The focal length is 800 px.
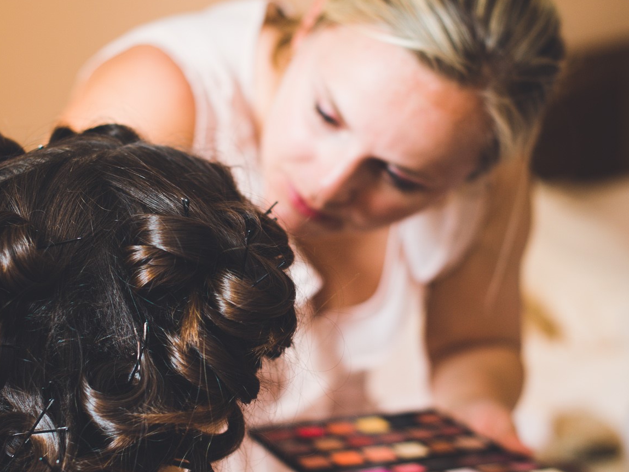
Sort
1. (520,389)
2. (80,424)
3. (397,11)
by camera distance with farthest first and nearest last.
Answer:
(520,389) > (397,11) > (80,424)

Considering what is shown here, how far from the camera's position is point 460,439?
795 mm

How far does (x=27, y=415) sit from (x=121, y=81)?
1.34ft

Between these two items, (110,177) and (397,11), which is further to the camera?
(397,11)

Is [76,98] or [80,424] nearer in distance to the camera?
[80,424]

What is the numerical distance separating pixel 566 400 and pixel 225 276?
4.17 feet

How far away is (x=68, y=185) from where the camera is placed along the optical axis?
48 cm

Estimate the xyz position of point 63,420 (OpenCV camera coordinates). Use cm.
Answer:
(-15, 11, 45)

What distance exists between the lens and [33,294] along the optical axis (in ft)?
1.48

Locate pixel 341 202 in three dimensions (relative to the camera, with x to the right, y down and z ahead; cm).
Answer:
(3, -3, 77)

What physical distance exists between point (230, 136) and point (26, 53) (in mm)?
511

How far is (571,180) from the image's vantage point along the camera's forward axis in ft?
7.91

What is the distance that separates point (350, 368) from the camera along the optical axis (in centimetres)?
103

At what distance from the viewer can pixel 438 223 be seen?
3.43 ft

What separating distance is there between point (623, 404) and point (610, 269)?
0.33 meters

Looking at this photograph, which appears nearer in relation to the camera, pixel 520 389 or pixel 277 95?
pixel 277 95

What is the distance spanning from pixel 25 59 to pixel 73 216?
0.84 metres

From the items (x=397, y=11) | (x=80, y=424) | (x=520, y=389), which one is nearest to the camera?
(x=80, y=424)

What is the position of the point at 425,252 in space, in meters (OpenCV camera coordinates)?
(0.14, 0.02, 1.06)

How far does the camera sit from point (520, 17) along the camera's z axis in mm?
764

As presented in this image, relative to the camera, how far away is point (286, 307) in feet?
1.66

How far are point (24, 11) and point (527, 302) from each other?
3.87 feet

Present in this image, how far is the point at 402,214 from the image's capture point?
2.65 feet
